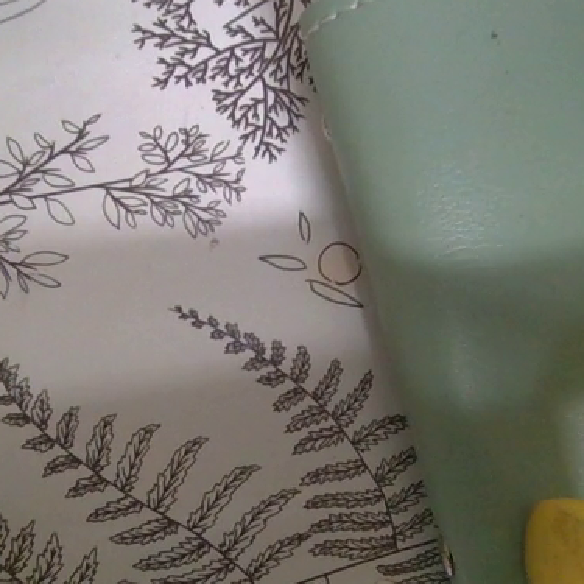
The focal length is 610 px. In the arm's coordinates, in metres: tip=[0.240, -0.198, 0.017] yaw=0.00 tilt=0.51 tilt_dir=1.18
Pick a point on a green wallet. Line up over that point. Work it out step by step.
Green wallet: at (536, 89)
Going straight down, the gripper lands at: (262, 509)
Error right in the picture ≈ 0.039 m
Error up in the picture ≈ 0.064 m
Picture right, in the arm's axes = (cos(yaw), sin(yaw)) = (cos(0.00), sin(0.00)) = (1.000, 0.000)
Picture up, in the arm's axes = (-sin(yaw), cos(yaw)) = (0.000, 1.000)
Move = error right × picture right + error up × picture up = 0.039 × (1.000, 0.000) + 0.064 × (0.000, 1.000) = (0.039, 0.064) m
Target = tip + move = (0.240, -0.198) + (0.039, 0.064) = (0.279, -0.134) m
Distance to move = √(0.039² + 0.064²) = 0.075 m
Already lined up (within 0.02 m)? 0.075 ≥ 0.02, so no
